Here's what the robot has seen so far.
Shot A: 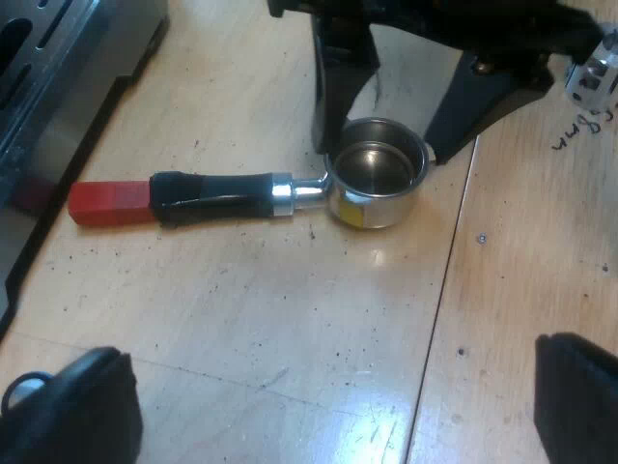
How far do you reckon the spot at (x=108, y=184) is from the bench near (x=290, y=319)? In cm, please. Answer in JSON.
{"answer_cm": 13.3}
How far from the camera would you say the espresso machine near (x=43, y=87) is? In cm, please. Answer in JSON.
{"answer_cm": 34.0}
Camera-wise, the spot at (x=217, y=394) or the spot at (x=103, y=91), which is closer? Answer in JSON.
{"answer": "spot at (x=217, y=394)"}
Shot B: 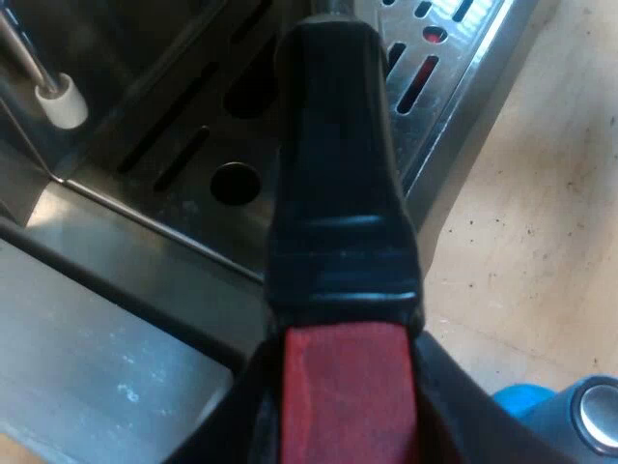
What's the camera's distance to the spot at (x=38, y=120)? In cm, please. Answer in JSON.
{"answer_cm": 20.5}
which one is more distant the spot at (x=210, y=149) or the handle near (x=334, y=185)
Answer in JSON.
{"answer": "spot at (x=210, y=149)"}
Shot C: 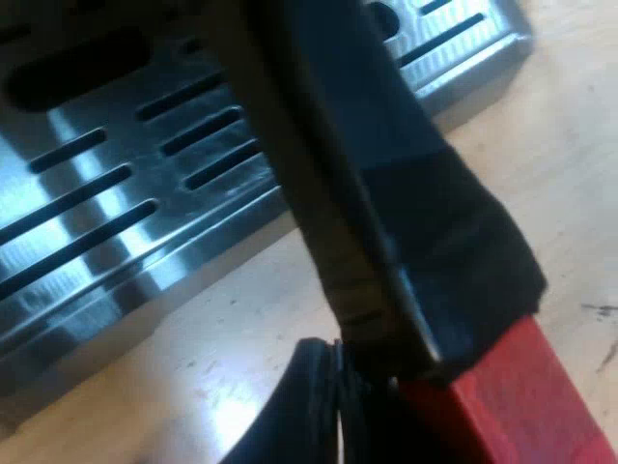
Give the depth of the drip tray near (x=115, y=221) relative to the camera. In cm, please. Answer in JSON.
{"answer_cm": 21.3}
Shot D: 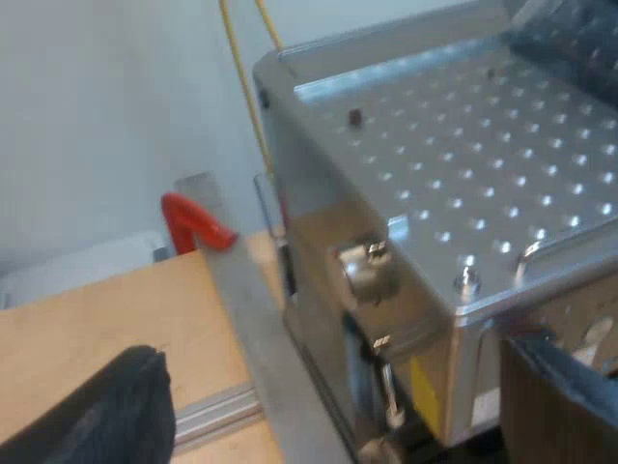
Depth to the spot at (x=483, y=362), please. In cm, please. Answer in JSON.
{"answer_cm": 25.6}
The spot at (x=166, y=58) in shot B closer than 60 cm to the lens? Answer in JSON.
{"answer": true}
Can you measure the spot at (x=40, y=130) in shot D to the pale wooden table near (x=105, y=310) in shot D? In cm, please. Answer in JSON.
{"answer_cm": 31.8}
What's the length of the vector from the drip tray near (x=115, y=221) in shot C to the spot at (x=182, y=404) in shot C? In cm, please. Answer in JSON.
{"answer_cm": 9.2}
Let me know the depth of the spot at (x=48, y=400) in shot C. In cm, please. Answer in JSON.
{"answer_cm": 23.3}
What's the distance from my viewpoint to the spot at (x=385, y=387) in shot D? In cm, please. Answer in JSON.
{"answer_cm": 45.1}
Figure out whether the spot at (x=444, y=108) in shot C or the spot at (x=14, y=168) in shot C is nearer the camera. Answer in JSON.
{"answer": "spot at (x=14, y=168) in shot C"}
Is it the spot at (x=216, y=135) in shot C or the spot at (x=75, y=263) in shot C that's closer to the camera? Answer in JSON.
{"answer": "spot at (x=75, y=263) in shot C"}
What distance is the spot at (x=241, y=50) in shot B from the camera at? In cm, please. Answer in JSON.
{"answer_cm": 25.7}
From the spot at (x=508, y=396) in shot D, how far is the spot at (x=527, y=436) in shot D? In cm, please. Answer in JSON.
{"answer_cm": 1.0}
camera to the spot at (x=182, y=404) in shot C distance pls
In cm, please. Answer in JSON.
{"answer_cm": 25.9}
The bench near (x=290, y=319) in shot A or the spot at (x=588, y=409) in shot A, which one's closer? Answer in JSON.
{"answer": "spot at (x=588, y=409) in shot A"}
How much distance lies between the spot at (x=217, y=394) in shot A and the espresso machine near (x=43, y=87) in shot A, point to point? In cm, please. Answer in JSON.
{"answer_cm": 20.2}
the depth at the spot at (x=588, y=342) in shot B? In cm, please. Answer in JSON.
{"answer_cm": 25.6}
